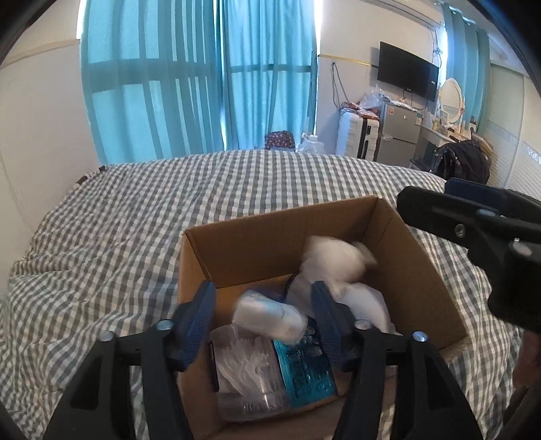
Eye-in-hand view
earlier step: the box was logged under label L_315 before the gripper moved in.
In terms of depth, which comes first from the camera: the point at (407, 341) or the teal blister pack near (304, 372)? The point at (407, 341)
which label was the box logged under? it was L_315
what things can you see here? there's an open brown box with a teal packet, clear plastic items and whitish things in it, plus a checked bedspread, curtains, a tv, a round mirror and black gripper fingers.
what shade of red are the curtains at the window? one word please blue
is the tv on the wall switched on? no, its screen is dark.
